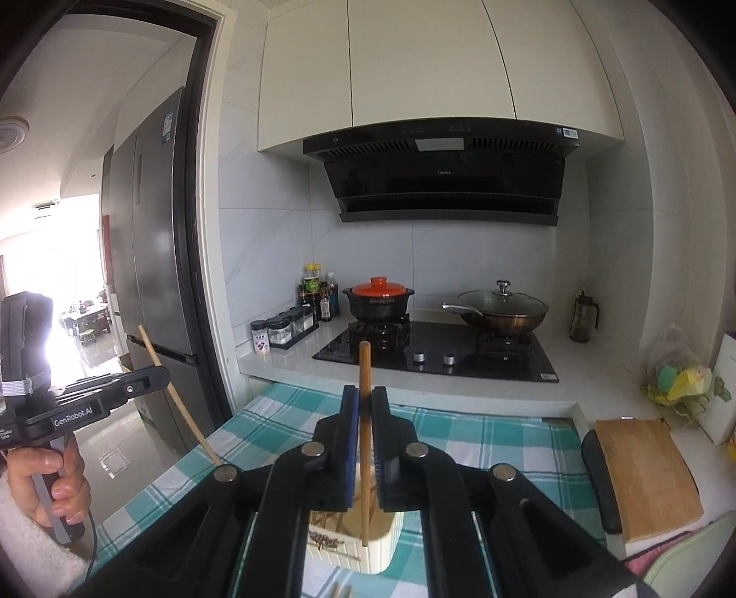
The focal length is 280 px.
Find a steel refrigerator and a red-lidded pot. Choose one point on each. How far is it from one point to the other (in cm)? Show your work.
Steel refrigerator: at (149, 210), depth ≈ 81.5 cm
Red-lidded pot: at (379, 300), depth ≈ 90.7 cm
Offset in the image plane ≈ 95.8 cm
Depth offset = 90.7 - 81.5 = 9.2 cm
Distance = √(offset in the image plane² + depth offset²) = √(95.8² + 9.2²) = 96.2 cm
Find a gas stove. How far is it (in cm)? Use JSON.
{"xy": [405, 345], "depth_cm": 94.0}
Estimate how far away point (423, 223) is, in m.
1.11
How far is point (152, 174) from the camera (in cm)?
76.2
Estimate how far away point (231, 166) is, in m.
0.76
